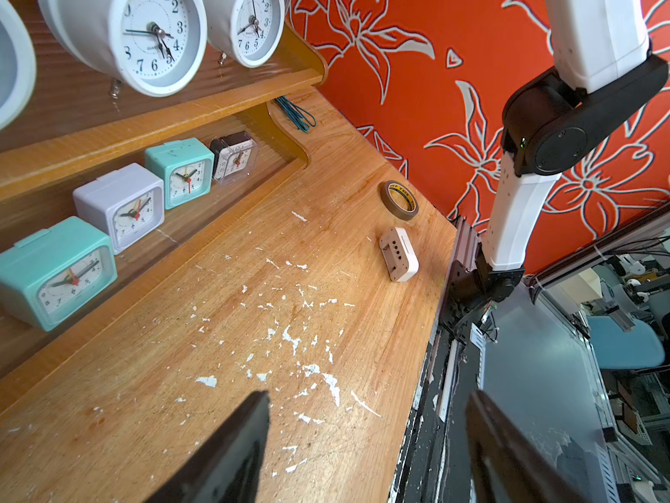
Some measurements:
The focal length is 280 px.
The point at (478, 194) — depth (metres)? About 0.759 metres from the camera.
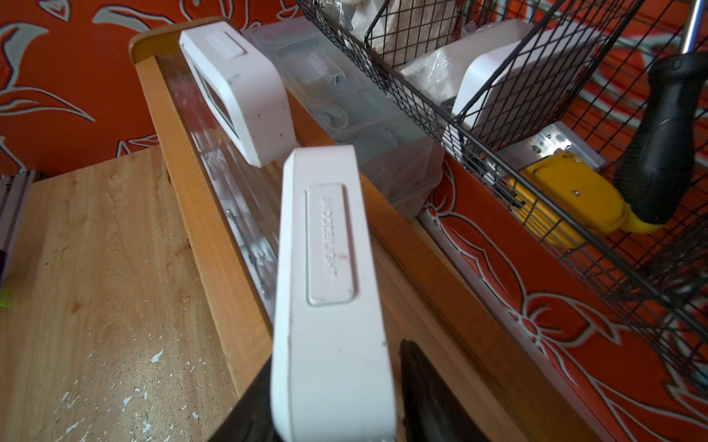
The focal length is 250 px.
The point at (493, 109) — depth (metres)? About 0.158 metres from the camera.
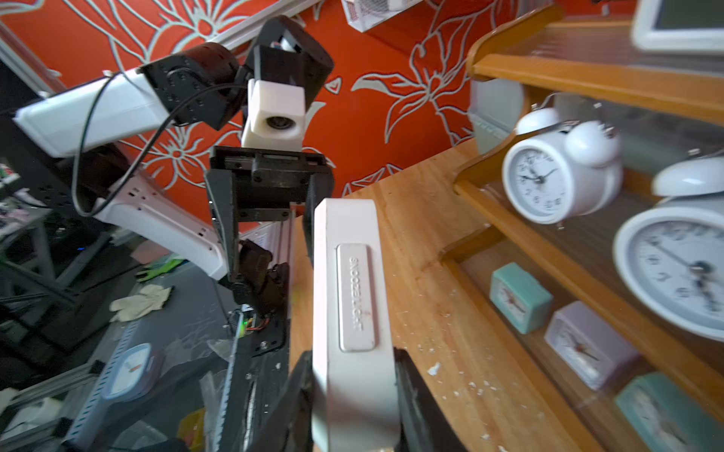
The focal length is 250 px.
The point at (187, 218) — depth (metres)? About 0.401 metres from the camera.
